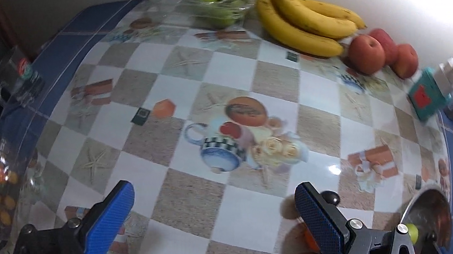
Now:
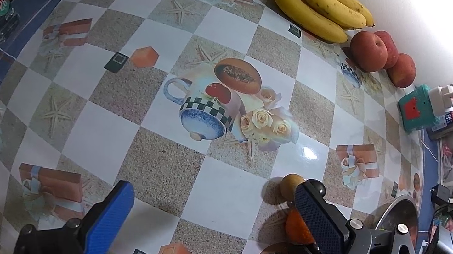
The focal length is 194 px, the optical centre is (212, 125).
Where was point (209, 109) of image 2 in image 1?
[225, 145]
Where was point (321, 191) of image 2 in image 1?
[335, 200]
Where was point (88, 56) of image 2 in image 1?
[116, 113]
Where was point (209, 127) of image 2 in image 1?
[227, 160]
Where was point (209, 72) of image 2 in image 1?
[220, 113]
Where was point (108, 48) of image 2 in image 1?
[132, 105]
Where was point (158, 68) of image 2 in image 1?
[176, 117]
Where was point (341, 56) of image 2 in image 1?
[341, 68]
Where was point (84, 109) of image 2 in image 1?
[119, 158]
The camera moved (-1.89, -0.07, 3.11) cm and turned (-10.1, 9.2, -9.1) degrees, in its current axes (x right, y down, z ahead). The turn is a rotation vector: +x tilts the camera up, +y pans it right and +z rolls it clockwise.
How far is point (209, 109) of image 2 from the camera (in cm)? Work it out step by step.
In image 1: (225, 145)
Lens distortion: small
Without the rotation = (225, 145) rotated by (10.1, -9.2, 9.1) degrees = (193, 110)
Disparity in x = 193 - 209 = -16 px
Pixels from centre = 193 - 212 = -19 px
Depth = (focal length × move right - pixels from centre × move ahead) / disparity = (194 × (-1.89) - (-19) × 3.11) / (-16) = (-366.66 - (-59.09)) / (-16) = -307.57 / (-16) = 19.2 cm
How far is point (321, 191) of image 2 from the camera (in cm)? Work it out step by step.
In image 1: (335, 200)
Lens distortion: too large to triangulate
Depth by eye ≈ 16.1 cm
